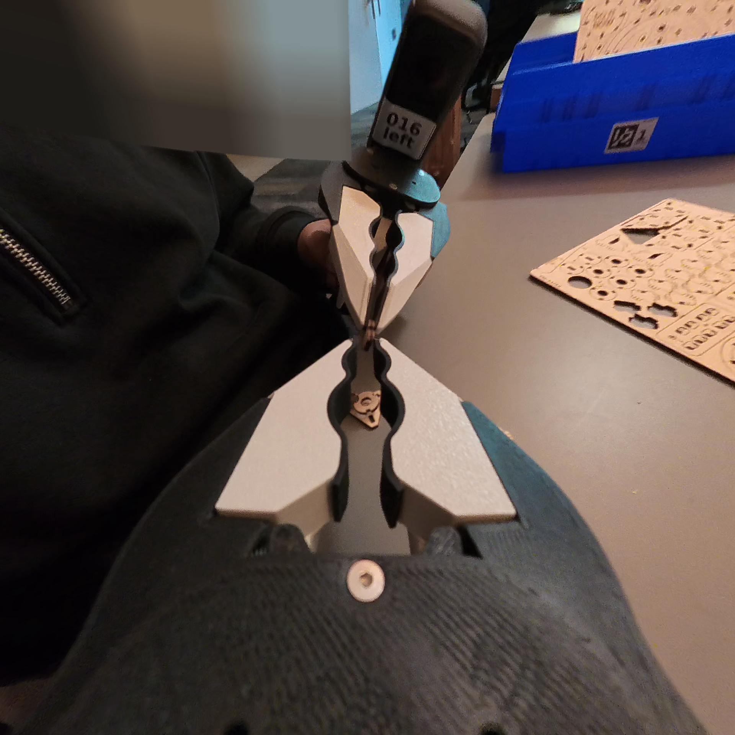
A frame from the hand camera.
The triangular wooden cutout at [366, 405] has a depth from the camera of 22 centimetres.
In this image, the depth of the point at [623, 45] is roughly 41 centimetres.
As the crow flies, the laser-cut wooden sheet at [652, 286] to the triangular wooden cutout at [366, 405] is 24 centimetres.
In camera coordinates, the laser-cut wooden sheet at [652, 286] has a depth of 24 centimetres.
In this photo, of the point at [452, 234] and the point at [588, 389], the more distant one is the point at [452, 234].
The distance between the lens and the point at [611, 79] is 32 centimetres.
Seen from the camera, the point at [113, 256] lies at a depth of 19 centimetres.
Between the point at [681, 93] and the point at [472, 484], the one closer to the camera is the point at [472, 484].
